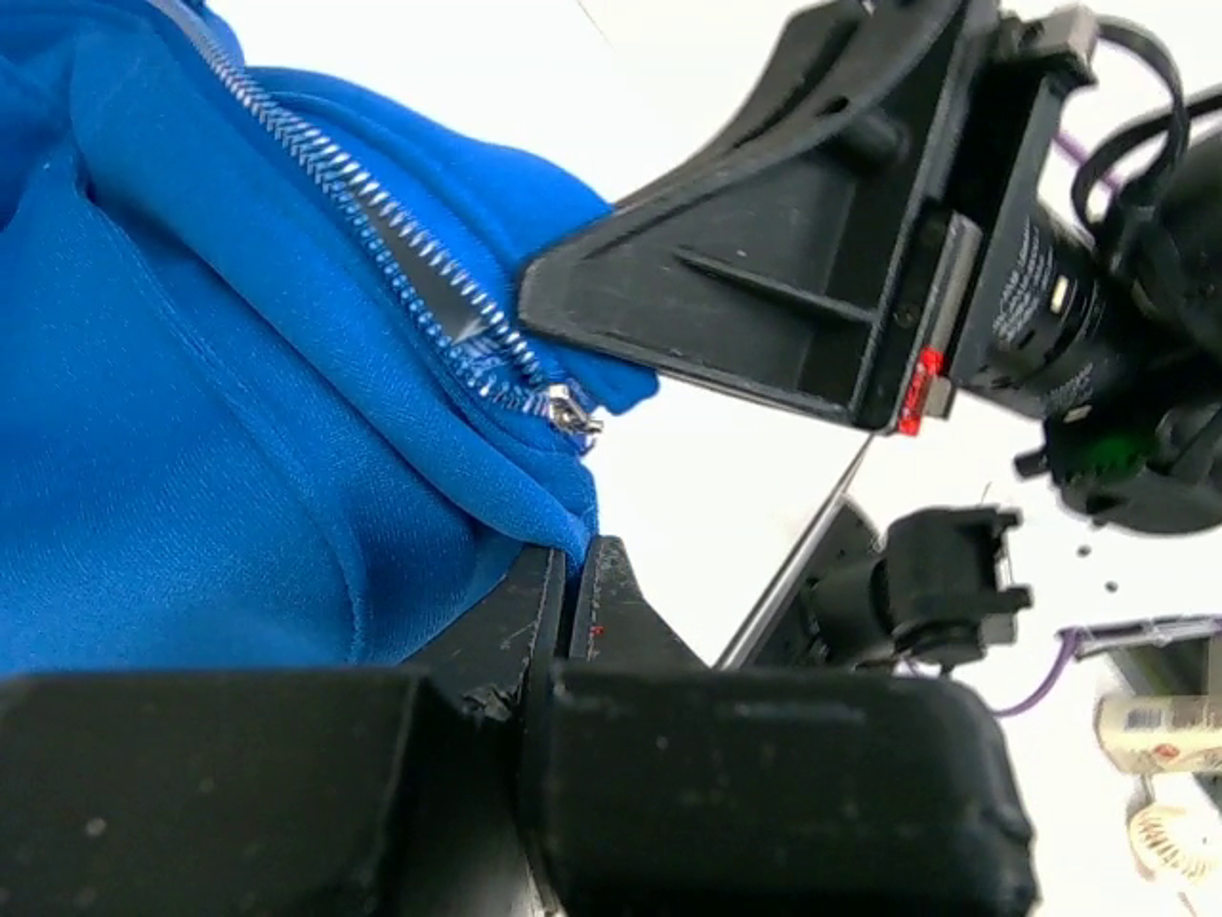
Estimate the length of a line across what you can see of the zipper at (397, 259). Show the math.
True span ≈ 9.7 cm
Edge pixels: (205, 62), (584, 450)
Span in pixels = sqrt((584 - 205)^2 + (450 - 62)^2) = 542 px
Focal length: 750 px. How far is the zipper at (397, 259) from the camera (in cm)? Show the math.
Depth = focal length * true span / span in pixels = 750 * 9.7 / 542 = 13.4 cm
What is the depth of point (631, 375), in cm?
15.4
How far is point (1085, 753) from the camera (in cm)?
68.1
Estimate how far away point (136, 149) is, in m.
0.130
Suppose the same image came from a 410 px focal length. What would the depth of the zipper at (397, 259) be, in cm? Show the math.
Depth = focal length * true span / span in pixels = 410 * 9.7 / 542 = 7.3 cm
